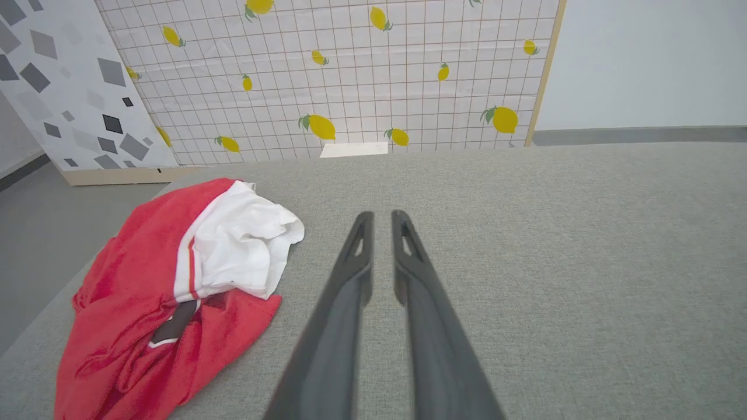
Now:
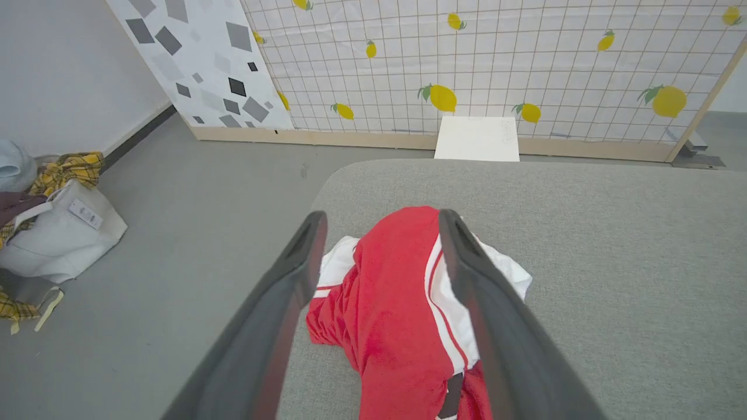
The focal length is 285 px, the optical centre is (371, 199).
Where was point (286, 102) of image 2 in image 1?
[166, 138]
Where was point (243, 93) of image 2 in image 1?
[119, 130]
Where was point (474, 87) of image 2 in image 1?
[347, 115]
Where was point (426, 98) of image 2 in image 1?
[306, 127]
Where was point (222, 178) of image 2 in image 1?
[92, 222]
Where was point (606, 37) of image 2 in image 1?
[442, 68]
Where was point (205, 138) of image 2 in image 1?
[79, 183]
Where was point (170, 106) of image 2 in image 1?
[42, 152]
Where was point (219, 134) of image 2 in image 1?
[96, 177]
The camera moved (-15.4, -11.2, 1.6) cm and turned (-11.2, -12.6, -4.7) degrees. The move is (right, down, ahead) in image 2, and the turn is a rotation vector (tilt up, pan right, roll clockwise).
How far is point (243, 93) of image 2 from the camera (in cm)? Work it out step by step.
Match in image 1: (119, 130)
Lens distortion: too large to triangulate
Depth by eye: about 105.0 cm
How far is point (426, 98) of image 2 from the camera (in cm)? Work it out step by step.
Match in image 1: (306, 127)
Lens distortion: small
Corrected for the turn = (306, 127) rotated by (11.2, 12.6, 4.7) degrees = (376, 63)
Parallax in x = 376 - 426 = -50 px
Pixels from centre = 376 - 371 = 5 px
Depth = (focal length * move right - pixels from centre * move ahead) / parallax = (285 * (-15.4) - 5 * 1.6) / (-50) = (-4389 - 8) / (-50) = -4397 / (-50) = 87.9 cm
